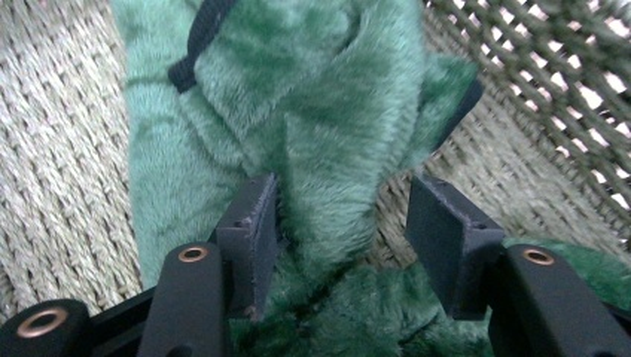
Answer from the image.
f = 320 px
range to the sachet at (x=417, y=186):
not visible
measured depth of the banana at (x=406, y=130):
no banana visible
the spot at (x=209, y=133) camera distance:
11.5 centimeters
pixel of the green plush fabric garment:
(x=298, y=112)
